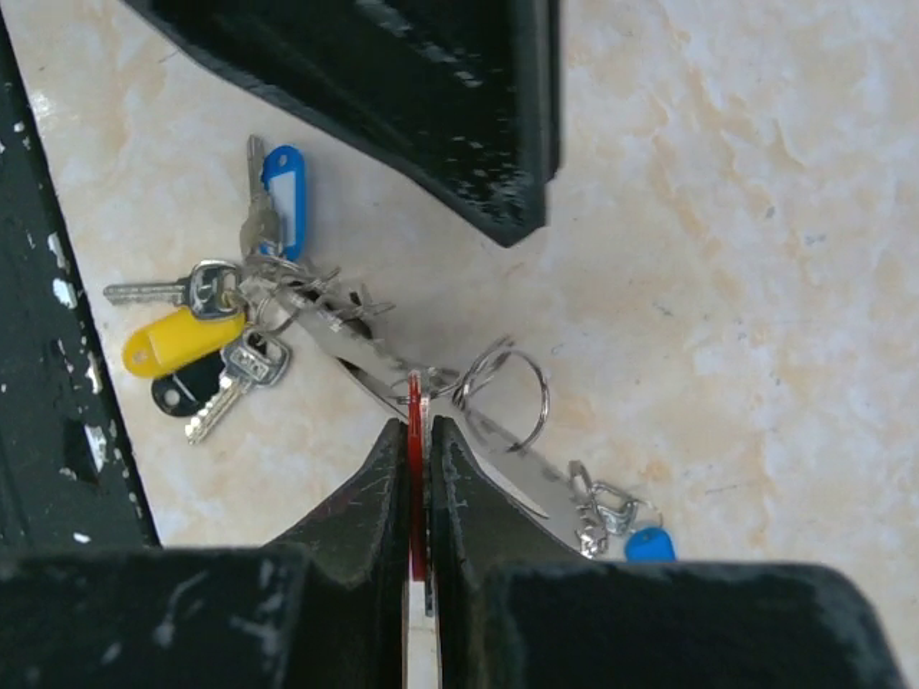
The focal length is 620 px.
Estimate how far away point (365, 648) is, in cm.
5.1
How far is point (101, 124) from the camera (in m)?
0.238
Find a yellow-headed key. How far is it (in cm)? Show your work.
Location: (177, 338)
Edges: (125, 365), (216, 320)
Span in pixels = √((216 − 125)² + (365 − 320)²) = 102 px
Actual span ≈ 3.9 cm
Depth = focal length × actual span ÷ span in pixels = 620 × 3.9 ÷ 102 = 23.7 cm
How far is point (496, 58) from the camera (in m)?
0.102
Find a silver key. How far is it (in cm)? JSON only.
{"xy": [262, 226], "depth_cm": 23.8}
